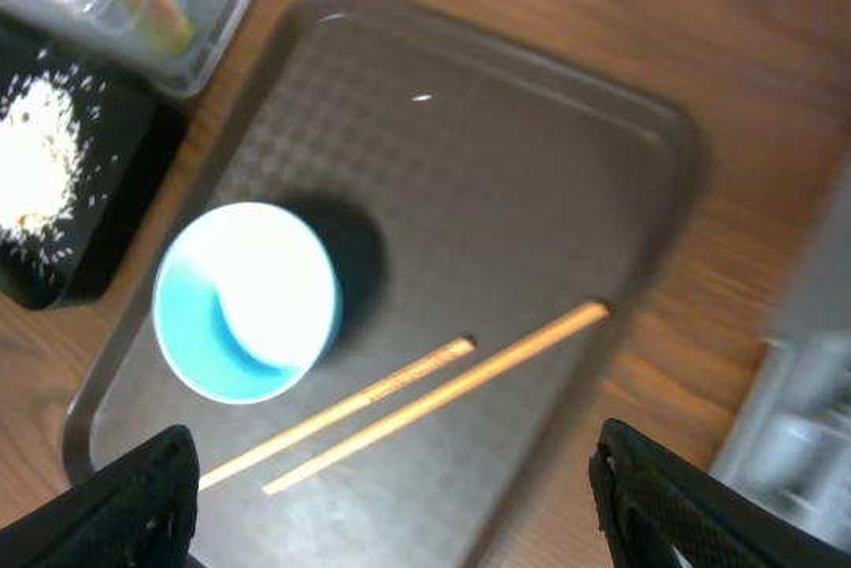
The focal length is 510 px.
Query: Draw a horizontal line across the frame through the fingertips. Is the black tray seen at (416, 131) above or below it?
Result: above
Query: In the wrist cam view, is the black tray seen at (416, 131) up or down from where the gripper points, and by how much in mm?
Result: up 21
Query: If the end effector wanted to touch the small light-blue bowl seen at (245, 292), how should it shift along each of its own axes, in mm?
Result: left 99, down 83 and forward 247
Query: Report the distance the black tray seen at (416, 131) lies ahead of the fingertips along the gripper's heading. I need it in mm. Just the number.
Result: 279
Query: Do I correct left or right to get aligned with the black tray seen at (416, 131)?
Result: right
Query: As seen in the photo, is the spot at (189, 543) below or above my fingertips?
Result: below
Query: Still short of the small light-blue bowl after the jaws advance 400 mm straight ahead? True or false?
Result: false
